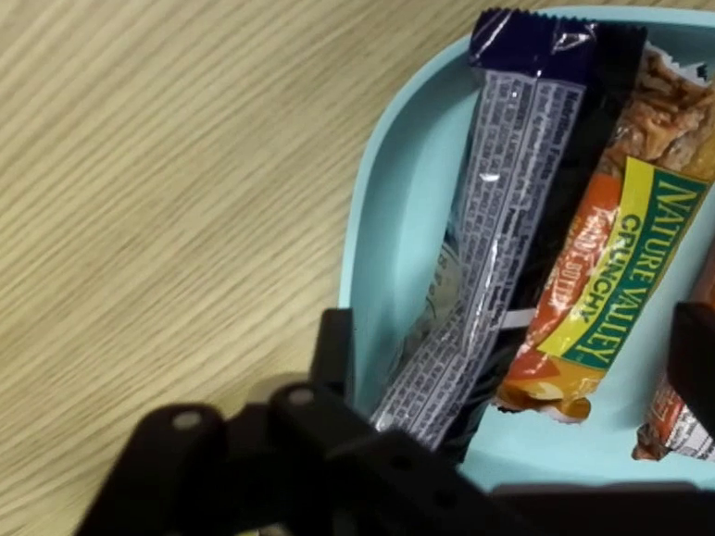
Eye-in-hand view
From where the picture was taken, the Nature Valley bar @ <626, 243> is about 194 mm away.
A straight line from pixel <104, 298> to the Nature Valley bar @ <626, 243> would be 194 mm long.
Weighing pixel <482, 295> against pixel <104, 298> for camera distance, the nearer is pixel <482, 295>.
